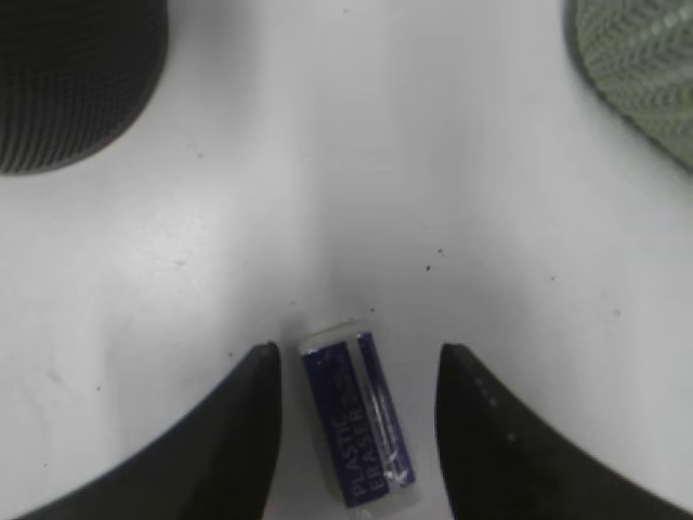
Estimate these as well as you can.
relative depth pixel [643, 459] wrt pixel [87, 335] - 2 centimeters
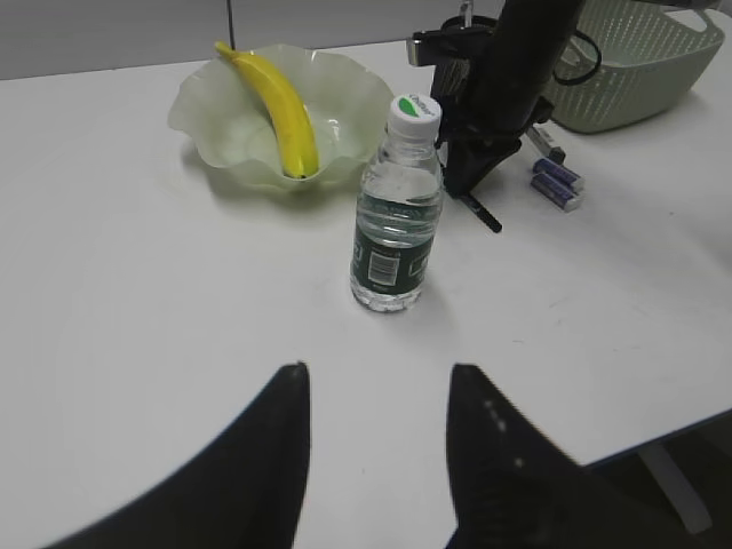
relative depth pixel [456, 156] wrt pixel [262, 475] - 43 centimeters
